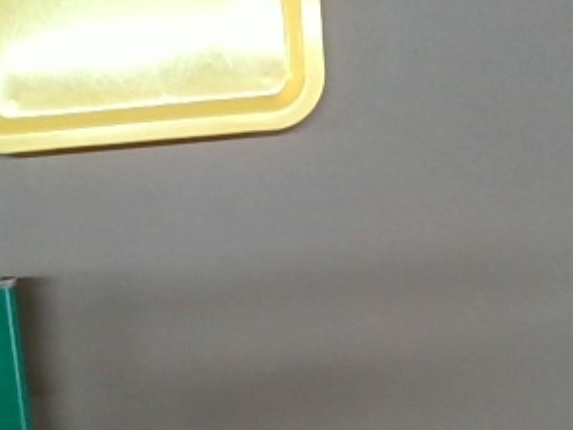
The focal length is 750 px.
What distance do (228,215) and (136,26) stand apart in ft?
0.495

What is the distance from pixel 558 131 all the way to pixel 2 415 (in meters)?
0.456

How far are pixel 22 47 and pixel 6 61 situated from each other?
15mm

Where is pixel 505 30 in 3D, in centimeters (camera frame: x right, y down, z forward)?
(15.9, -13.3, 57.2)

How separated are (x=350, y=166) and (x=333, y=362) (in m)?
0.153

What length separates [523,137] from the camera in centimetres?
58.1

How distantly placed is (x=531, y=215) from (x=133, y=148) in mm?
306

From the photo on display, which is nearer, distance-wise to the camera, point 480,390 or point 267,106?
point 267,106

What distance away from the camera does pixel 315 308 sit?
0.581 metres

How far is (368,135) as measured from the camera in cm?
57.2

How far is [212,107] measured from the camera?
55.6 centimetres

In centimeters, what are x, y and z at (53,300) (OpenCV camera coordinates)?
(-17.9, 6.6, 56.6)

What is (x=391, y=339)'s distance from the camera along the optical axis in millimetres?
589

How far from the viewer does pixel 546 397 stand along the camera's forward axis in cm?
60.3

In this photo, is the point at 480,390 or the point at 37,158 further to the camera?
the point at 480,390

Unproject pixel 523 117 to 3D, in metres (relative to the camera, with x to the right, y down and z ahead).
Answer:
(0.176, -0.071, 0.580)

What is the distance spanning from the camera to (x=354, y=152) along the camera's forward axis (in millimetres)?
572

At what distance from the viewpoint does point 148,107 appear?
0.556 metres

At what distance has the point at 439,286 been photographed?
23.13 inches

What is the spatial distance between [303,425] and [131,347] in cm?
15.1
